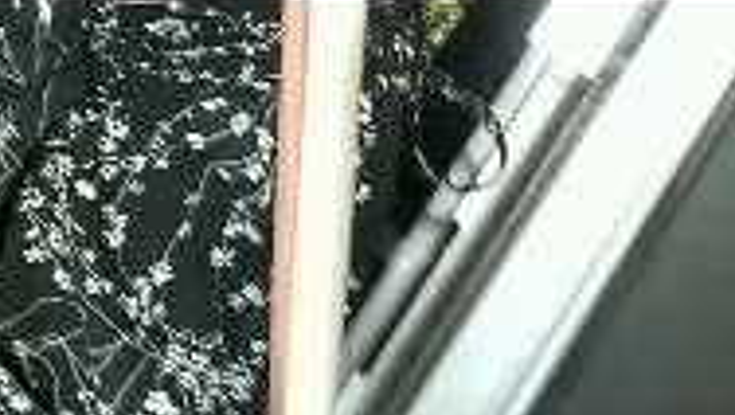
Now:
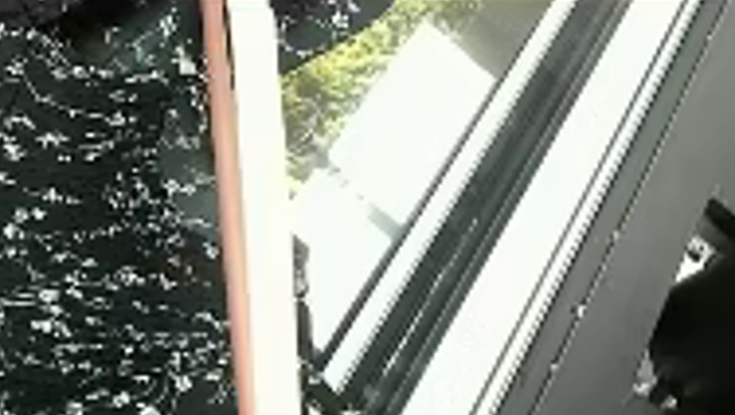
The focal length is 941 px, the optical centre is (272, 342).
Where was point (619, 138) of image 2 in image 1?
out of view
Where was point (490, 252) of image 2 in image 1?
out of view
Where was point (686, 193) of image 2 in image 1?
out of view
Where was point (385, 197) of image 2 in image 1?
out of view
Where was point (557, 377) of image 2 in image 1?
out of view
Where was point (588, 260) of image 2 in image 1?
out of view
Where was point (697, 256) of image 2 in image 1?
out of view
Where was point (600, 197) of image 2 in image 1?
out of view
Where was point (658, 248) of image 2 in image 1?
out of view
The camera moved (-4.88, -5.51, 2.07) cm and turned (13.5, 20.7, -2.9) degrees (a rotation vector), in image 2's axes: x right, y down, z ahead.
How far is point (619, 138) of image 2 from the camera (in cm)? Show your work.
Same point in image 1: out of view, so can't triangulate
Depth by eye ≈ 52.3 cm
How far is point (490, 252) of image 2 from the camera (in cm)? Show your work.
Same point in image 1: out of view, so can't triangulate
Depth by eye ≈ 46.9 cm
